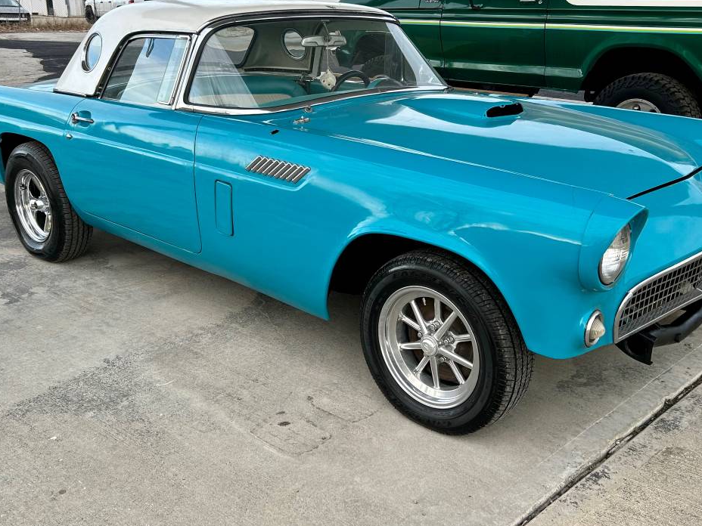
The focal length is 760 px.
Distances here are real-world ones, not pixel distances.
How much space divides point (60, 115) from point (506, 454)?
9.71 ft

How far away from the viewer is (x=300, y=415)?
294 centimetres

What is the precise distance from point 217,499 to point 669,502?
143 centimetres

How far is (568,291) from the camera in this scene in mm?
2303

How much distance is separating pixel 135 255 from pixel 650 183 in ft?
10.4

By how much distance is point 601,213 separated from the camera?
87.2 inches

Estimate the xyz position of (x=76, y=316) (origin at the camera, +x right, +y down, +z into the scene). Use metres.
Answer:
(-1.37, 0.26, 3.85)

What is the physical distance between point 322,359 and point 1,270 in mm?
2211

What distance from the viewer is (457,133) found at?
10.0ft

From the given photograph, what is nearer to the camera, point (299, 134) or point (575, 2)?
point (299, 134)

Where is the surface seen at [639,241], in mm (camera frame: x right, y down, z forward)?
(959, -71, 2488)

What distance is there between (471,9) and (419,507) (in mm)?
5540

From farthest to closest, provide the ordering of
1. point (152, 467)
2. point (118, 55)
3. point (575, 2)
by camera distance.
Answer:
1. point (575, 2)
2. point (118, 55)
3. point (152, 467)

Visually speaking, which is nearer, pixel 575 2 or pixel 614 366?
pixel 614 366

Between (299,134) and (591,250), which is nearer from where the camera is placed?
(591,250)

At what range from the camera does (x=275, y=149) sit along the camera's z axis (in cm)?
303

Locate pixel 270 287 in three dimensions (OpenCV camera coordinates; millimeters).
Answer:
(-343, 104, 3262)

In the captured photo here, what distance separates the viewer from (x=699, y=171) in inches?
117

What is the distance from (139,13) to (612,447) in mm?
3125

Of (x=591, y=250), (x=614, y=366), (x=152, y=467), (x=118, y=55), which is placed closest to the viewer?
(x=591, y=250)

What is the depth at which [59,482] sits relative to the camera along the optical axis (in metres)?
2.57

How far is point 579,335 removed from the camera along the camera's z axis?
234cm

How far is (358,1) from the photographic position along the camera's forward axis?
7967 mm
